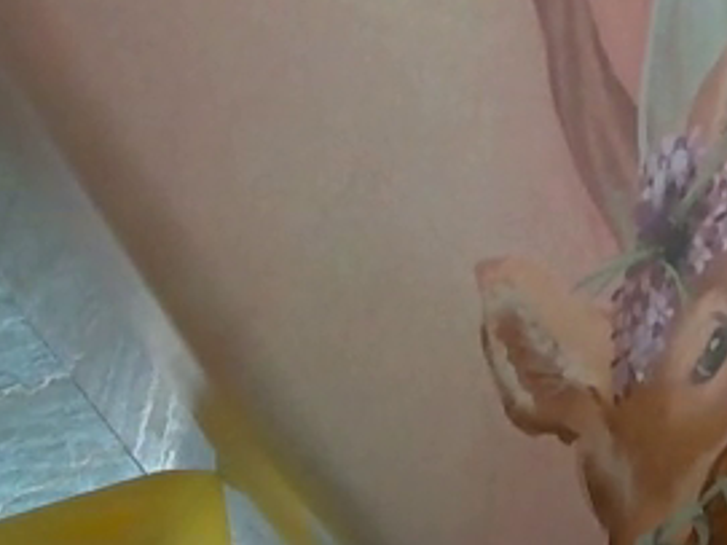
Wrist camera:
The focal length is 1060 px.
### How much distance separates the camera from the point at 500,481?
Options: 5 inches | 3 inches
3 inches

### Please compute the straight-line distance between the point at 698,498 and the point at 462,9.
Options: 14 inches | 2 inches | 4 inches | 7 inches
2 inches

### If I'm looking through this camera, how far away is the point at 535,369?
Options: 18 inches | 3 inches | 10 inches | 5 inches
3 inches

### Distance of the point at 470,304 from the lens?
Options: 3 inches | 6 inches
3 inches

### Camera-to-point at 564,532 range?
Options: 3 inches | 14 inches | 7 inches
3 inches

